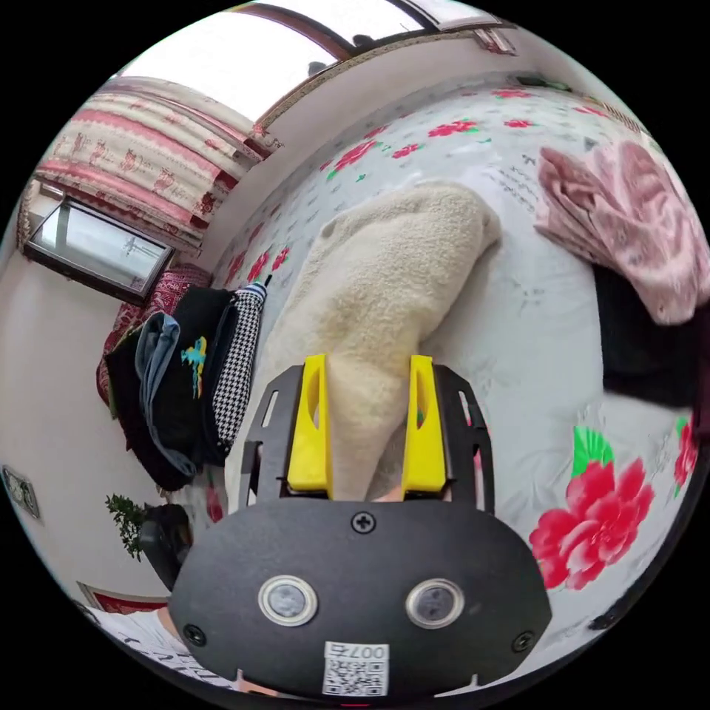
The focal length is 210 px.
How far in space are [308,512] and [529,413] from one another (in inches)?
7.79

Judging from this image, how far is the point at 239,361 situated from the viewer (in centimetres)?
42.1

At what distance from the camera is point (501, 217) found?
20.3 cm

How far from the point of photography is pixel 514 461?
0.142 metres

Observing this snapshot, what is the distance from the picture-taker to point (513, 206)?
0.630ft

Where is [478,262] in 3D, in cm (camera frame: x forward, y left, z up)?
(21.2, -15.0, 12.2)

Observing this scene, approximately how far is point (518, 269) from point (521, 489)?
0.230 m

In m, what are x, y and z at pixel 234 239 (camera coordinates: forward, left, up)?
(1.140, 0.851, 0.847)

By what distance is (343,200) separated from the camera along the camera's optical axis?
0.455 metres

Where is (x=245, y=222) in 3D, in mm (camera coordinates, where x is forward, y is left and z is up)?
(1064, 736, 922)

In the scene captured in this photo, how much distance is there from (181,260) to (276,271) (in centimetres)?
135.2

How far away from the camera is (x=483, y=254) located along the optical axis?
0.210 metres

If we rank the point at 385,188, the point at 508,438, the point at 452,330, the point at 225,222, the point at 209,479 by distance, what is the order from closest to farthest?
the point at 508,438 < the point at 452,330 < the point at 385,188 < the point at 209,479 < the point at 225,222

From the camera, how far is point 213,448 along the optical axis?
1.169 feet

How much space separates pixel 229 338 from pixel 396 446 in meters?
0.417

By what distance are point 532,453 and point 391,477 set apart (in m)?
0.145

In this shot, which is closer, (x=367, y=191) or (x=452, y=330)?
(x=452, y=330)

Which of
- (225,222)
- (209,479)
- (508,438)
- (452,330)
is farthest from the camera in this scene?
(225,222)

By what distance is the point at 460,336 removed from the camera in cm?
20.7

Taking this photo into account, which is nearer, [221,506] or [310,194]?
[221,506]

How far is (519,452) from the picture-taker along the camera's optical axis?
0.467 feet

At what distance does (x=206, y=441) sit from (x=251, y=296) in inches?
14.38

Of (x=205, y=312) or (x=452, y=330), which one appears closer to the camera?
(x=452, y=330)
